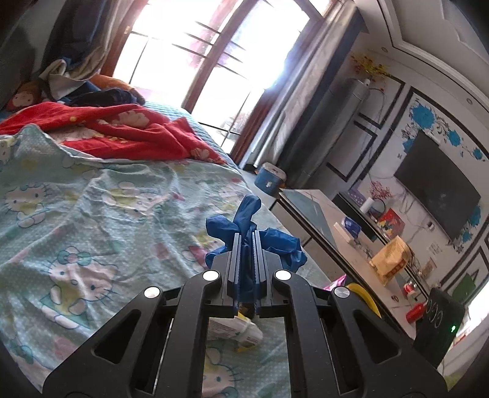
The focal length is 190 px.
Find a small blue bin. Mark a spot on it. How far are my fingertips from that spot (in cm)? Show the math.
Where the fingertips would meet: at (244, 244), depth ≈ 13.1 cm
Small blue bin: at (270, 177), depth ≈ 193.2 cm
Ahead = object depth - fingertip depth = 193.2 - 13.1 = 180.1 cm
Right of the fingertips ≈ 27.1 cm
Down from the fingertips ≈ -21.5 cm
Straight-line distance = sqrt(ahead^2 + right^2 + down^2) = sqrt(180.1^2 + 27.1^2 + (-21.5)^2) = 183.4 cm
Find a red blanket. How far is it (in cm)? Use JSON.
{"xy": [131, 132], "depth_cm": 38.2}
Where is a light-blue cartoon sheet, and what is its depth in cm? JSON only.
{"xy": [90, 231], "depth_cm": 19.6}
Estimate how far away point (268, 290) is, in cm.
7.2
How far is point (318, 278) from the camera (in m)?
0.370
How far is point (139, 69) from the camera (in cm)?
104.7
